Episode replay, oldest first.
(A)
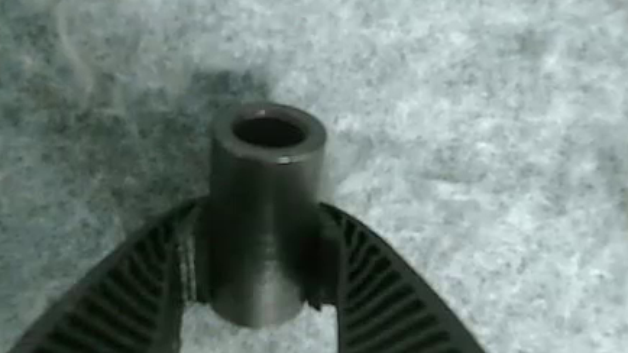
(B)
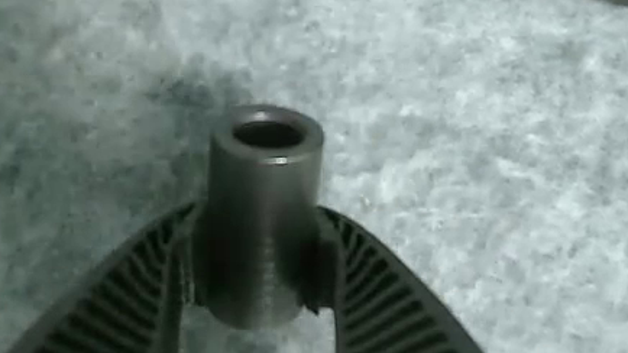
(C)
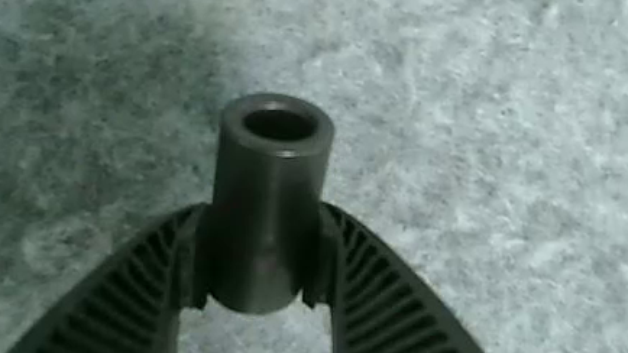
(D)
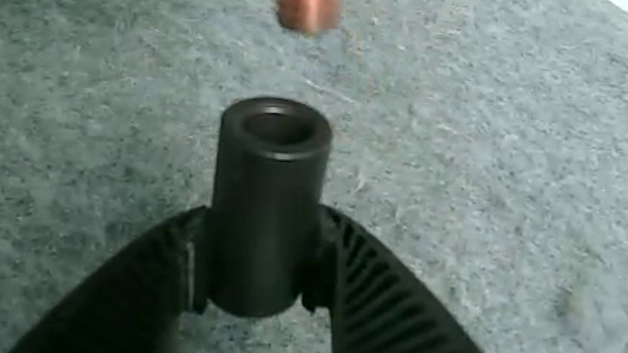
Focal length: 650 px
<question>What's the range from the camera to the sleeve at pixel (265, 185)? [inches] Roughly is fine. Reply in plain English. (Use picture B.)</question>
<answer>The z-distance from the camera to the sleeve at pixel (265, 185) is 4 in.</answer>
